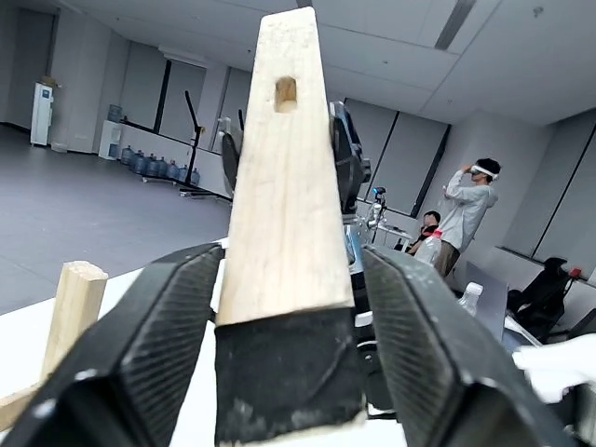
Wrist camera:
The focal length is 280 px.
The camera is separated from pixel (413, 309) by 0.072m.
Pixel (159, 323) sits 0.074m from the camera.
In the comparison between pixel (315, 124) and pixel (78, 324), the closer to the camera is pixel (315, 124).
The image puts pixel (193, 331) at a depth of 0.084m.
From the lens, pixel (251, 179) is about 0.123m away.
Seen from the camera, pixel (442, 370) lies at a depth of 0.065m.
